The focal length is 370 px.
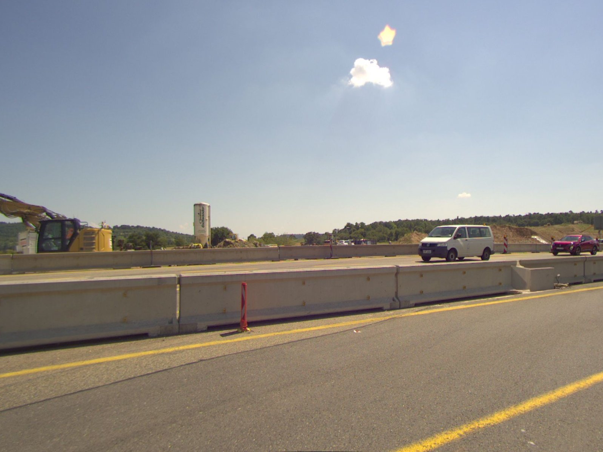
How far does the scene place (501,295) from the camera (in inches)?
317

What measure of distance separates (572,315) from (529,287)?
3045mm

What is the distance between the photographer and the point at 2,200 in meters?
20.6

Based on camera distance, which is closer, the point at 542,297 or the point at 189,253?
the point at 542,297

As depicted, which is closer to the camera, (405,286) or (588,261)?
(405,286)

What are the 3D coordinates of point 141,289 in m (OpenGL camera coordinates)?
(-2.21, -0.85, -5.28)

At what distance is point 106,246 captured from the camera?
21.8m

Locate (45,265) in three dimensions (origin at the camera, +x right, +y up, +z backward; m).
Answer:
(-10.93, -1.62, -16.59)

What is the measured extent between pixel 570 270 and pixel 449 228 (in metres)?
10.5

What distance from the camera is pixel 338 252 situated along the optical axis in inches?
910

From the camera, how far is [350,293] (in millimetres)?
6775

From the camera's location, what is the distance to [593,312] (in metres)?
6.39

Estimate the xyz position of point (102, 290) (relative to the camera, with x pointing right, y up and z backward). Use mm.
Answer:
(-2605, -812, -5037)

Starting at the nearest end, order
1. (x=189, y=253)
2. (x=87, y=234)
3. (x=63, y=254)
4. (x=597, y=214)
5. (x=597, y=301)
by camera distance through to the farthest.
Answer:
(x=597, y=301) < (x=63, y=254) < (x=189, y=253) < (x=87, y=234) < (x=597, y=214)

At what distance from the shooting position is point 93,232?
69.2 ft

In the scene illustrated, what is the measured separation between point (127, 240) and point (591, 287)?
40870 mm

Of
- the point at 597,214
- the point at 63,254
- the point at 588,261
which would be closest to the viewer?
the point at 588,261

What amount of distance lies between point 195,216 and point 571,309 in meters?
58.6

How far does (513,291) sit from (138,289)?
8.09 metres

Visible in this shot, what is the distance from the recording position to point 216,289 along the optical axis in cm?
574

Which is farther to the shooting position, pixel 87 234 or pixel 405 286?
pixel 87 234

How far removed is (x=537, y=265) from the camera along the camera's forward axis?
979 centimetres

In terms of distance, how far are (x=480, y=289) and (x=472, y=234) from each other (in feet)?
41.9
